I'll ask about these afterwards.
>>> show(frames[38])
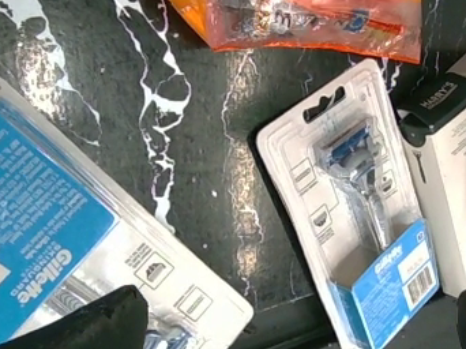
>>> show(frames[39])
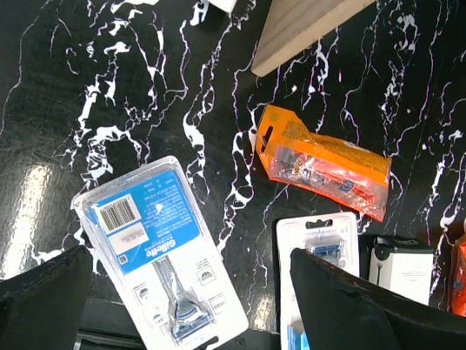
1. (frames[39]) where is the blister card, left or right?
left
